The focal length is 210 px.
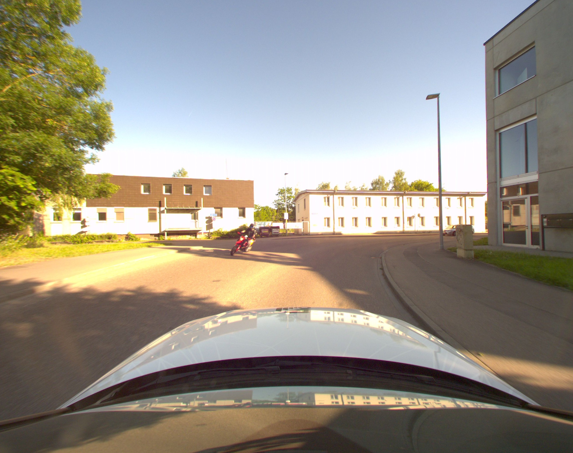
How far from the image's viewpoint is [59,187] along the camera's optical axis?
32.5ft

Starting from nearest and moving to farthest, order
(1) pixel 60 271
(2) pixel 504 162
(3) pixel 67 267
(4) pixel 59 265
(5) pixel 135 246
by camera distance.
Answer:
(1) pixel 60 271 < (3) pixel 67 267 < (4) pixel 59 265 < (2) pixel 504 162 < (5) pixel 135 246

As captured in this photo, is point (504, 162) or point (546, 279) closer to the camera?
point (546, 279)

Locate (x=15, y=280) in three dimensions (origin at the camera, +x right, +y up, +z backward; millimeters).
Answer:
(-6972, -1391, -5440)

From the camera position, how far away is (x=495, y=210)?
11744 millimetres

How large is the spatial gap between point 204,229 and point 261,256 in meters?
19.1

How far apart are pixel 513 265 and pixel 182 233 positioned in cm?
2847

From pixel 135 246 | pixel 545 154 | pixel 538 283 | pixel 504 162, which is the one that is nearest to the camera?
pixel 538 283

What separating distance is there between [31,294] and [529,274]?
471 inches

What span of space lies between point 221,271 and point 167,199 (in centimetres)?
2314

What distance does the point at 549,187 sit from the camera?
9.55 m

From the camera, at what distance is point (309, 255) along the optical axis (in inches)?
453

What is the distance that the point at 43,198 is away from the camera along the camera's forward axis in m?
9.62

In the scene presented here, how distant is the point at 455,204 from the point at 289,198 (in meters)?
44.4

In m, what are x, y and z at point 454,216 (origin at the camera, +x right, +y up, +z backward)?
(26.68, 1.38, -34.97)

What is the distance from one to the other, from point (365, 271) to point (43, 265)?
37.6 ft

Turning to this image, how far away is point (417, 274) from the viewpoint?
6.45 m

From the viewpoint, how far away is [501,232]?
11.7 metres

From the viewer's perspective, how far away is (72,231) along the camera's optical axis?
931 inches

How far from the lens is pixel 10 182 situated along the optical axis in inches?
307

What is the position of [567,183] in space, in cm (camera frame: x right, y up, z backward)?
(1160, 174, -899)

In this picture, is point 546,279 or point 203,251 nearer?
point 546,279
